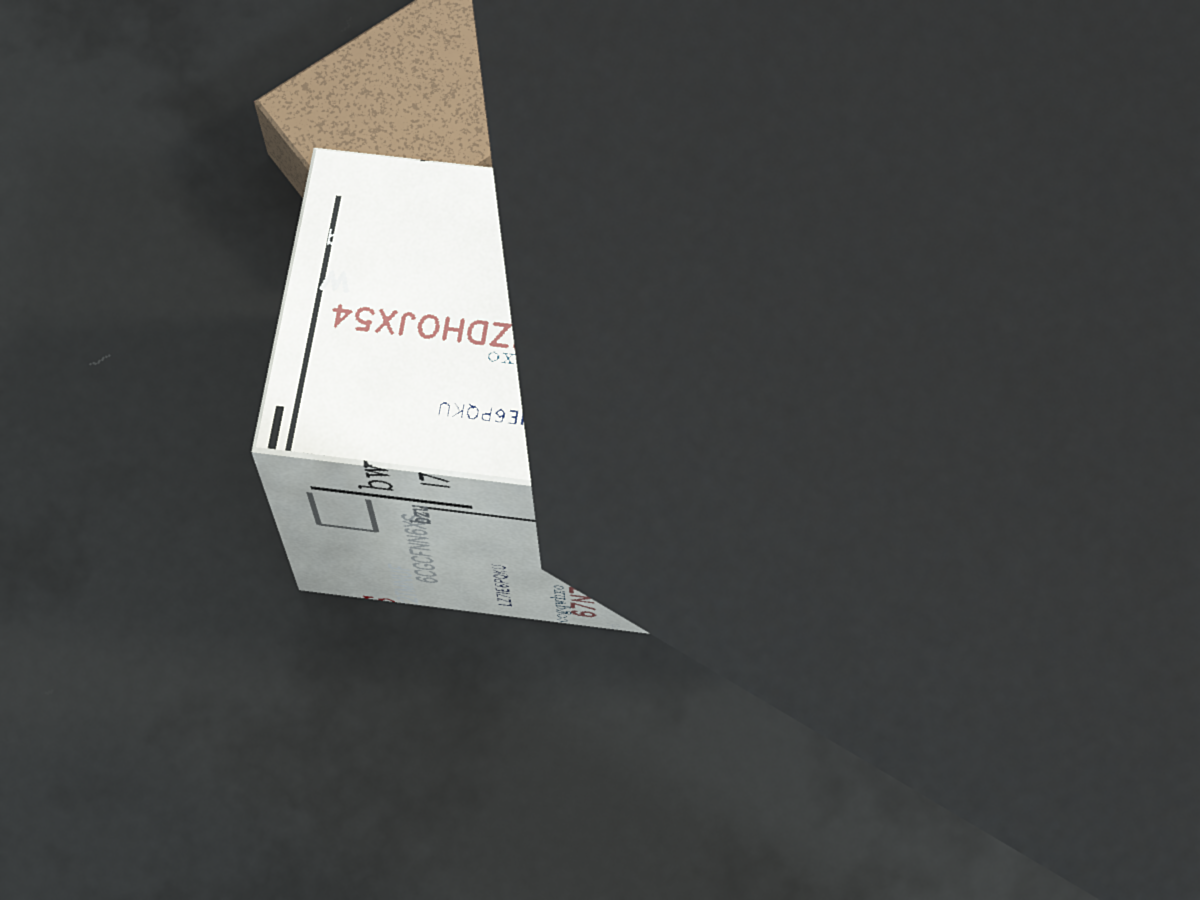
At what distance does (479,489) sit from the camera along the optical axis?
0.55m

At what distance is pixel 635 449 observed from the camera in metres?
0.44

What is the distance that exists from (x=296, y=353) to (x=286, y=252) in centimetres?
9.9

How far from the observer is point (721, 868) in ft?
1.93

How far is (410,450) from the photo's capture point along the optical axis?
0.54 m

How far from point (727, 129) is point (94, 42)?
0.37m

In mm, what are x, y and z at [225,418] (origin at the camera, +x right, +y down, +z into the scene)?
(-82, -7, 631)

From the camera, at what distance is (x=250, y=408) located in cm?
63.2

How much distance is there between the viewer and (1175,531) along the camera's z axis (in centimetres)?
35.3

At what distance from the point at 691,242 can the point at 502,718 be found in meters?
0.25

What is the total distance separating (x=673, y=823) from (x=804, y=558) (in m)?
0.17

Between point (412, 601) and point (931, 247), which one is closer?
point (931, 247)

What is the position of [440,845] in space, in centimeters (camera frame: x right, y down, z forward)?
(-3.3, 8.1, 59.2)

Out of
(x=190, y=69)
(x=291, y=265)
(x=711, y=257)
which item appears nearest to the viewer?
(x=711, y=257)

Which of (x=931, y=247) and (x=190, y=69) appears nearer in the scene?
(x=931, y=247)

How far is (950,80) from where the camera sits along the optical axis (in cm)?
29.4

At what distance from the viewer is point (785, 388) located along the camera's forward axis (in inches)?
15.16

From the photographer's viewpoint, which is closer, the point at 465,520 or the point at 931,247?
the point at 931,247

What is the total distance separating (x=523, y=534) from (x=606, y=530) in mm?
89

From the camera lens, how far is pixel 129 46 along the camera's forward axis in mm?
669

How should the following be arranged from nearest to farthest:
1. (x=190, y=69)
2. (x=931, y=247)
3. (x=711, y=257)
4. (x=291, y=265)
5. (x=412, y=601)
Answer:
(x=931, y=247)
(x=711, y=257)
(x=291, y=265)
(x=412, y=601)
(x=190, y=69)

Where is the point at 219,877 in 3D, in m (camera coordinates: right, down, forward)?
(-0.078, 0.088, 0.590)
